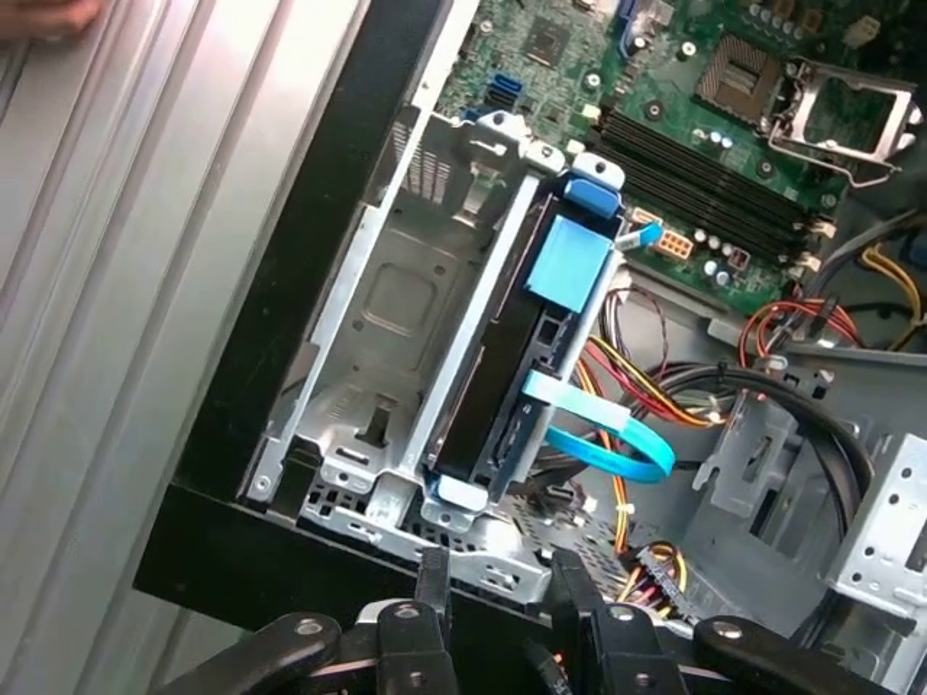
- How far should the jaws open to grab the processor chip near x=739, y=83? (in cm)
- roughly 4.1 cm
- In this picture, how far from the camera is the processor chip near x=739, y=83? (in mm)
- Roughly 325 mm from the viewpoint.
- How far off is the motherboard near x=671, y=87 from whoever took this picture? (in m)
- Looks like 0.323 m.
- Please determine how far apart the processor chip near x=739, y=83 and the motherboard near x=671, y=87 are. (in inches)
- Roughly 1.6 in in a straight line.
